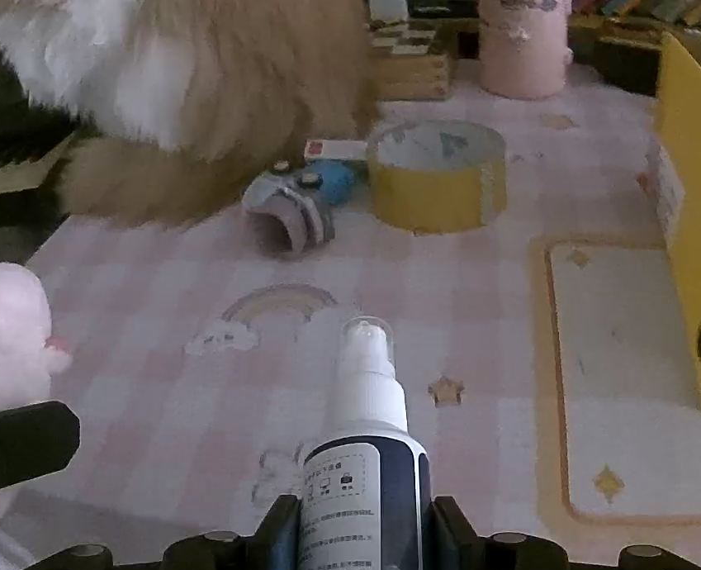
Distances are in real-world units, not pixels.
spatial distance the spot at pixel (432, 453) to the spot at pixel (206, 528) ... 10 centimeters.
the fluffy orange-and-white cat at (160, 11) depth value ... 39 centimeters.
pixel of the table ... (465, 327)
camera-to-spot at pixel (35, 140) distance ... 62 centimeters.
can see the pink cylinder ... Y.
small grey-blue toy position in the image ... (295, 211)
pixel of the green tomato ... Green tomato not found.
